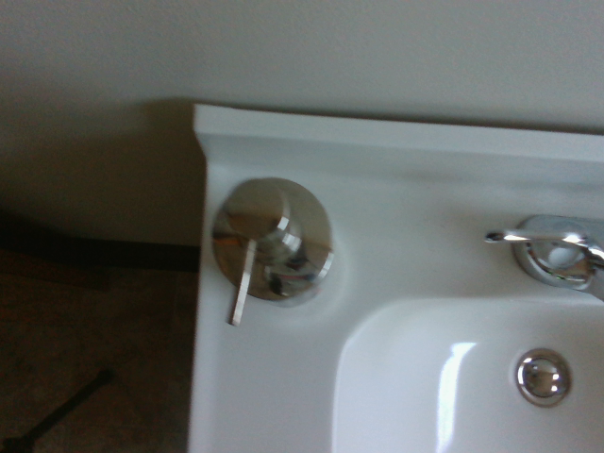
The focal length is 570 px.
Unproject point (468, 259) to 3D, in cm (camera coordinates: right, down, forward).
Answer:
(12.6, 2.9, 43.7)

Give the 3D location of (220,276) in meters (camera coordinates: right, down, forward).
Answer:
(-0.062, 0.041, 0.431)

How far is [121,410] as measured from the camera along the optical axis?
131.2 cm

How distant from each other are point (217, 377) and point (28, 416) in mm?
1108

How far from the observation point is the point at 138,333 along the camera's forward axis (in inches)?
52.51

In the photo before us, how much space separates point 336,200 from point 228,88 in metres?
0.121

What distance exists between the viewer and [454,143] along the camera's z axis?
0.386 meters

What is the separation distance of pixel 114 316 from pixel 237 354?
100.2cm

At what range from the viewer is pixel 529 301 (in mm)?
440

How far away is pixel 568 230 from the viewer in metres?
0.435

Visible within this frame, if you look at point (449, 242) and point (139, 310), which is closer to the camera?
point (449, 242)

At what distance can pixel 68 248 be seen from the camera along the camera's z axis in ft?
4.064

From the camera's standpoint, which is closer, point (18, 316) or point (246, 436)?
point (246, 436)

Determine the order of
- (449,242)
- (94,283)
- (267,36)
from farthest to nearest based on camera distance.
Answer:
(94,283), (449,242), (267,36)

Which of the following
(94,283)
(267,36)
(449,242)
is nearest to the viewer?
(267,36)

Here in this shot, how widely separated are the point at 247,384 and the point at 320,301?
0.266 ft

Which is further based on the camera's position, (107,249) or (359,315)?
(107,249)

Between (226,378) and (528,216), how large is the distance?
262mm

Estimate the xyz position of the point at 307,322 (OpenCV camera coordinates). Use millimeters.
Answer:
(3, 76, 430)

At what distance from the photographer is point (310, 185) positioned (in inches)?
17.47

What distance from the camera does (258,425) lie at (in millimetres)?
421

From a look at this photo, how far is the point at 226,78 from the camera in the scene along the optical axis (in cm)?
37.1

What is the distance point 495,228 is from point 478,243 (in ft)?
0.060
